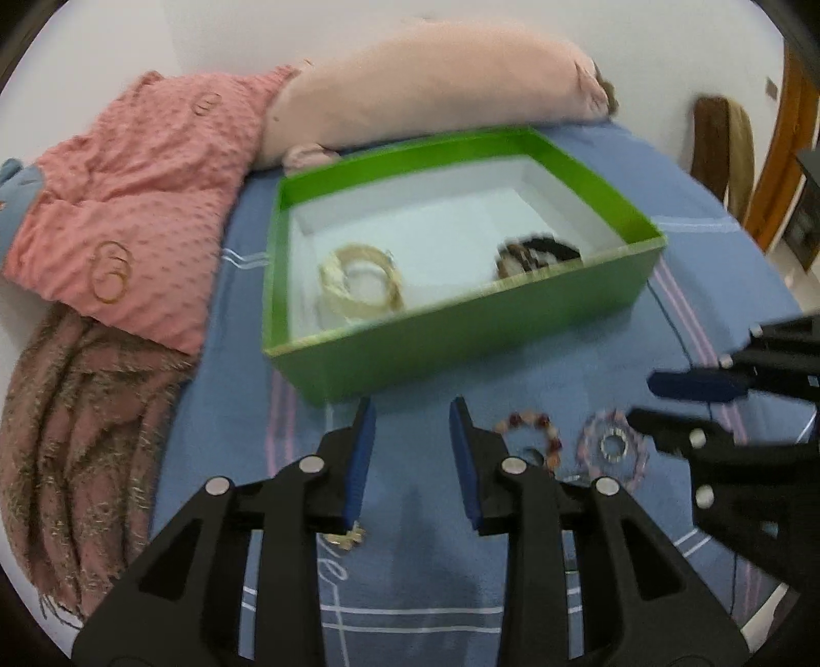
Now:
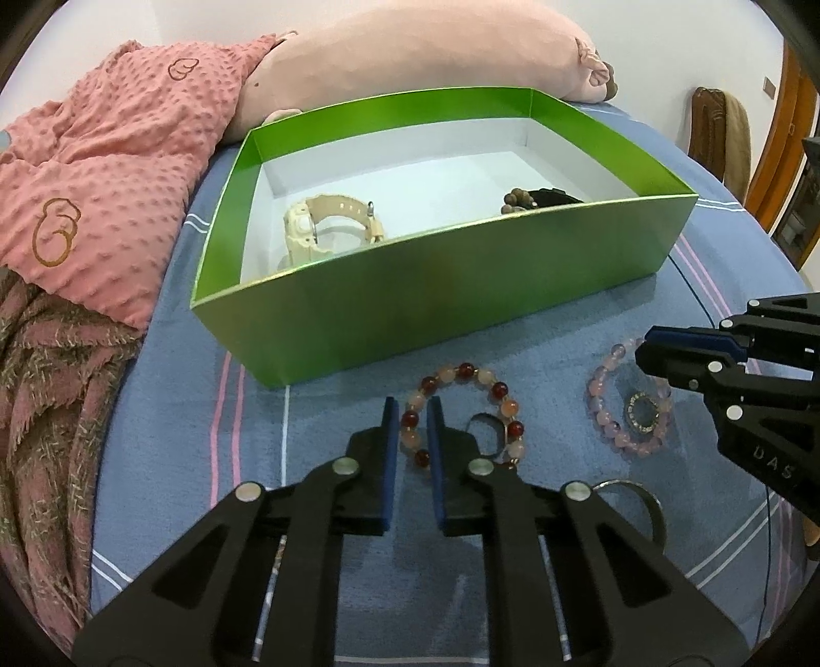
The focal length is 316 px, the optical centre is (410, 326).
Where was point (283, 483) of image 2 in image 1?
hidden
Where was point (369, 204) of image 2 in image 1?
[388, 253]
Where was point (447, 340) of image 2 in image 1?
[453, 369]
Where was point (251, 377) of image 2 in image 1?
[299, 396]
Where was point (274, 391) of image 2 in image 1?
[319, 408]
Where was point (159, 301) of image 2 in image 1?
[210, 331]
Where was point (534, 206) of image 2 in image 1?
[526, 258]
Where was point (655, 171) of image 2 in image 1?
[635, 216]
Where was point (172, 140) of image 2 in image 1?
[202, 176]
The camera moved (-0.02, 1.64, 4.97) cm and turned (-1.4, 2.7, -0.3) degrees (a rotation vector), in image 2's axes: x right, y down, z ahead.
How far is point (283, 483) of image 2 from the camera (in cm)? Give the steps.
Match in image 1: hidden, so can't triangulate
Estimated depth ≈ 12.3 cm
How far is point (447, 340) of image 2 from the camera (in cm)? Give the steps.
Match in image 1: (453, 369)
Lens distortion: small
With the camera's turn undone = (453, 369) rotated by (1.4, -2.7, 0.3) degrees = (438, 361)
Parallax in y = 361 − 340 = 21 px
Pixels from centre = 361 − 326 = 35 px
Depth = (focal length × move down − pixels from centre × move ahead) ÷ parallax = (316 × 1.64 − 35 × 4.97) ÷ 21 = (518.24 − 173.95) ÷ 21 = 344.29 ÷ 21 = 16.4 cm
